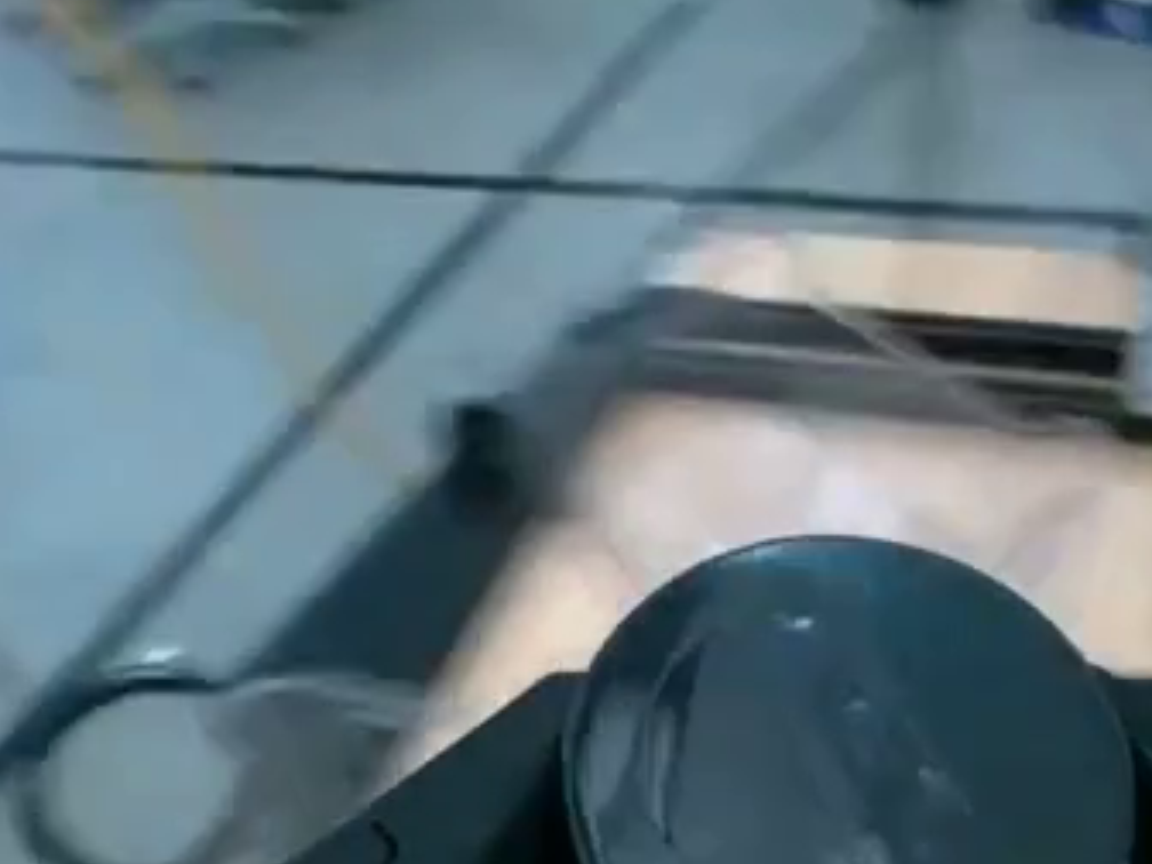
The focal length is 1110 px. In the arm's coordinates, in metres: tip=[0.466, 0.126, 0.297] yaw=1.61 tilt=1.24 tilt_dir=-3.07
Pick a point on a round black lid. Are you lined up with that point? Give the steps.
Round black lid: at (852, 800)
Where the gripper would land if lowered straight down: (810, 704)
Gap right in the picture ≈ 0.002 m
Gap up in the picture ≈ -0.024 m
Picture right, in the arm's axes = (cos(yaw), sin(yaw)) = (cos(1.61), sin(1.61)) = (-0.039, 0.999)
Picture up, in the arm's axes = (-sin(yaw), cos(yaw)) = (-0.999, -0.039)
Move = gap right × picture right + gap up × picture up = 0.002 × (-0.039, 0.999) + (-0.024) × (-0.999, -0.039) = (0.024, 0.003) m
Goal = tip + move = (0.466, 0.126) + (0.024, 0.003) = (0.490, 0.129) m
Length of the move = √(0.024² + 0.003²) = 0.024 m
Lined up (within 0.02 m)? 0.024 ≥ 0.02, so no
